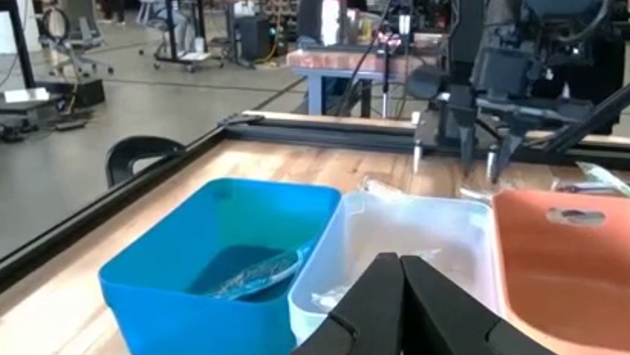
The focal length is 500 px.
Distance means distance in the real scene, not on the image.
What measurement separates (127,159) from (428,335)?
66.2cm

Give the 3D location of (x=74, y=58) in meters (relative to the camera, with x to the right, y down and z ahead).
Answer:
(-1.907, -0.938, 4.152)

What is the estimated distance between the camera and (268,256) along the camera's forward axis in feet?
1.554

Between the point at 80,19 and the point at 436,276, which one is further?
the point at 80,19

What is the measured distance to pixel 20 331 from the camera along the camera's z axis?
38.8 cm

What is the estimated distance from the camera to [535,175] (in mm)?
693

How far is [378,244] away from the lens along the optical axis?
0.452 metres

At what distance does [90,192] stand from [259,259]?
8.400ft

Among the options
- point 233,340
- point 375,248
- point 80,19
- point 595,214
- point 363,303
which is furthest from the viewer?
point 80,19

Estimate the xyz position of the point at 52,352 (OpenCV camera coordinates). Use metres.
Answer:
(-0.187, 0.126, 0.363)

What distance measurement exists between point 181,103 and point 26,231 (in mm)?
2272

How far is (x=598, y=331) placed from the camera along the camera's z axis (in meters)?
0.347

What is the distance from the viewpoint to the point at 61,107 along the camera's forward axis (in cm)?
382.7

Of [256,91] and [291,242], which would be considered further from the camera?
[256,91]

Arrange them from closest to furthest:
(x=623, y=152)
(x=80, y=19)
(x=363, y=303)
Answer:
(x=363, y=303) < (x=623, y=152) < (x=80, y=19)

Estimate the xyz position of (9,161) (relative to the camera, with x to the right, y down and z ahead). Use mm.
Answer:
(-1910, -96, 3273)

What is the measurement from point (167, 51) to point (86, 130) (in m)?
1.438

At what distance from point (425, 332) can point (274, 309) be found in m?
0.229

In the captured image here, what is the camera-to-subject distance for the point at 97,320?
15.57 inches

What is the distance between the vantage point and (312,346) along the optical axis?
0.066 meters

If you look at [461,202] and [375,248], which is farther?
[375,248]

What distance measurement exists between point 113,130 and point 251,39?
1644 mm

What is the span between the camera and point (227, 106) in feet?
14.109
